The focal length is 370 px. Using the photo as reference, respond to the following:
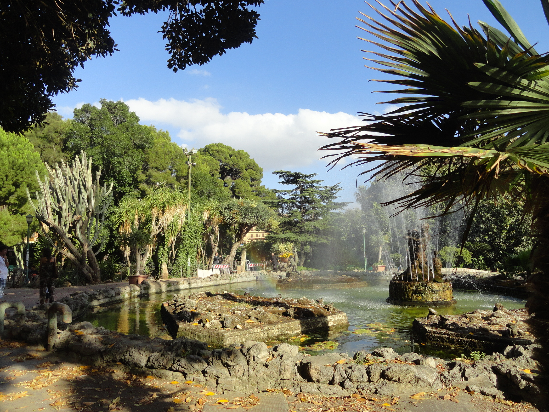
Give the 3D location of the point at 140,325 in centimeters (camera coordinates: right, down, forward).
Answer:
(-321, 285, 874)

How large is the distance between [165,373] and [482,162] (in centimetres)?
415

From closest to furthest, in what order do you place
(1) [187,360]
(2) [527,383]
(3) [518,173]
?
(3) [518,173] < (2) [527,383] < (1) [187,360]

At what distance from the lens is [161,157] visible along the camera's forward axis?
33.4 meters

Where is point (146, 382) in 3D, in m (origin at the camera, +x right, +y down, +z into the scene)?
(-1.49, 2.06, 4.26)

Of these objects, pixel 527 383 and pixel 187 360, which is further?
pixel 187 360

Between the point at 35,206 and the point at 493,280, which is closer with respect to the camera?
the point at 493,280

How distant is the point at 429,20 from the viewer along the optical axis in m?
2.15

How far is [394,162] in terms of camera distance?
238cm

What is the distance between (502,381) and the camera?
4.08 metres

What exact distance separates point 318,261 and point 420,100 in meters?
33.4

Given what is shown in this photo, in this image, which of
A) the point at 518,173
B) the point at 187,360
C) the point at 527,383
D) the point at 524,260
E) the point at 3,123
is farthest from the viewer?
the point at 524,260

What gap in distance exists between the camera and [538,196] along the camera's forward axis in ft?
6.40

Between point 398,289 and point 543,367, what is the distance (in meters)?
9.64

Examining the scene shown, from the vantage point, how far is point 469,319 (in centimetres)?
740

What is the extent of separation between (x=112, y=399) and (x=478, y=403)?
3.64 meters

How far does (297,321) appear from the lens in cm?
784

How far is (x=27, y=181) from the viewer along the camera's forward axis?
70.9 feet

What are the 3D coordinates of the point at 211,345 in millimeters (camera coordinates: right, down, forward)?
(-1147, 2547, 6699)

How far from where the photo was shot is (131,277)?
15.8 metres

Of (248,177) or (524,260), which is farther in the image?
(248,177)

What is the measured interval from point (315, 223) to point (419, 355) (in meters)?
28.2

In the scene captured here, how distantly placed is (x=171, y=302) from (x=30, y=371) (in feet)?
17.7
